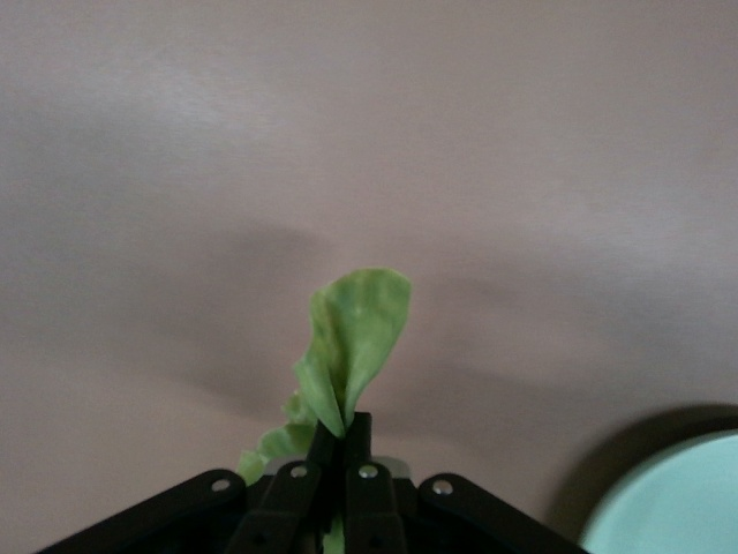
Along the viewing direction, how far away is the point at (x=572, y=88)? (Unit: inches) The point at (x=572, y=88) sits about 9.3 in away.
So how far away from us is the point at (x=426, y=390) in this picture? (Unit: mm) Around 270 mm.
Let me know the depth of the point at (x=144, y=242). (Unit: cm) The point at (x=144, y=242) sits about 26.1 cm away.
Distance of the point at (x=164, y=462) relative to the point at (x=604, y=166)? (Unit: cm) Close to 31.9 cm.
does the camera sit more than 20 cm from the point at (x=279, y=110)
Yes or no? Yes
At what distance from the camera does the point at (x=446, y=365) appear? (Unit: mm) Its depth is about 267 mm.
